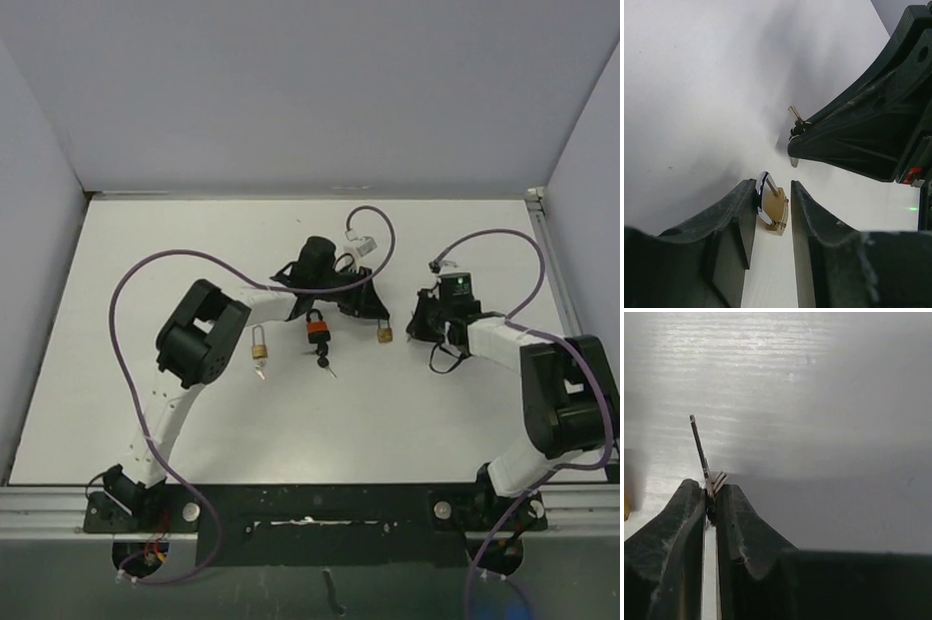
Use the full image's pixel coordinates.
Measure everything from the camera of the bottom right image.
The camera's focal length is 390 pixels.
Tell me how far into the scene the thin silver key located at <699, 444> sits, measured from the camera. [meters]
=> The depth of the thin silver key located at <699, 444> is 0.158 meters.
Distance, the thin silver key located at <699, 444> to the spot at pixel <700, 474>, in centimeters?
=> The 3D distance between the thin silver key located at <699, 444> and the spot at pixel <700, 474> comes to 1.3 centimeters.
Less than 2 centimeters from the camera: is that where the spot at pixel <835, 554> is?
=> No.
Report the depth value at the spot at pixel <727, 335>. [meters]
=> Along the camera's viewing axis, the spot at pixel <727, 335> is 0.147 meters out.
